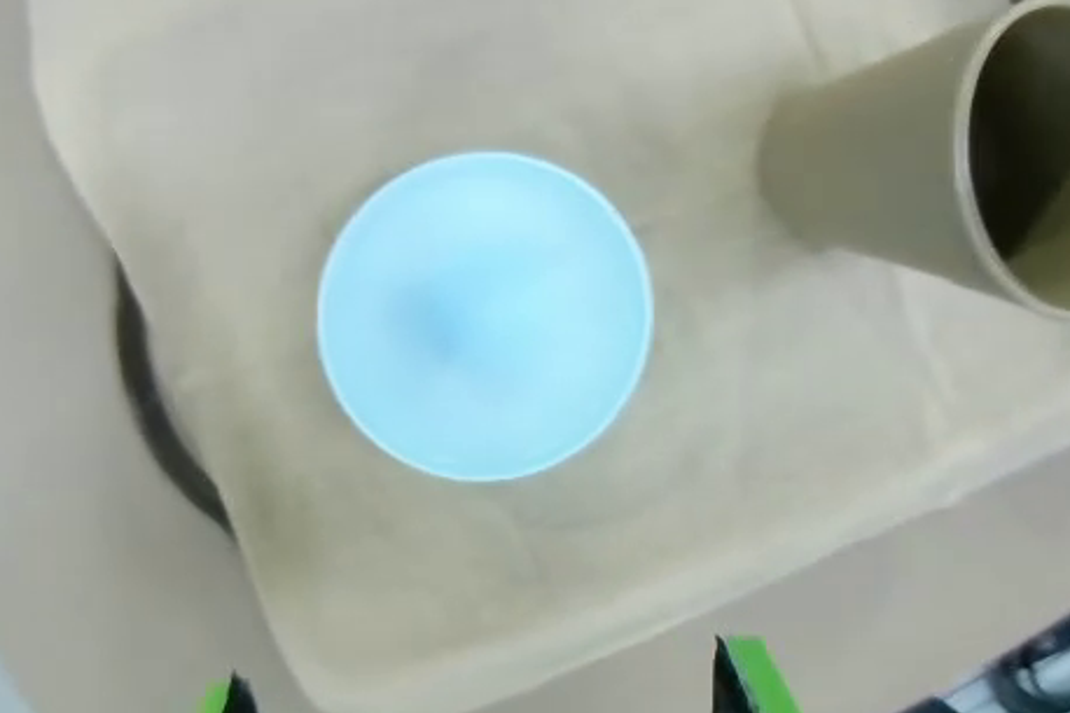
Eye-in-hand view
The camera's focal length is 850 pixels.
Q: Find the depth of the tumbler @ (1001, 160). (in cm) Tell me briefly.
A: 26.7 cm from the camera.
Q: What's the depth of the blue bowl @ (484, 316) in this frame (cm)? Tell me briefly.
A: 30.9 cm from the camera.
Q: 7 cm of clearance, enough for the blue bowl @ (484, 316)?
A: Nope
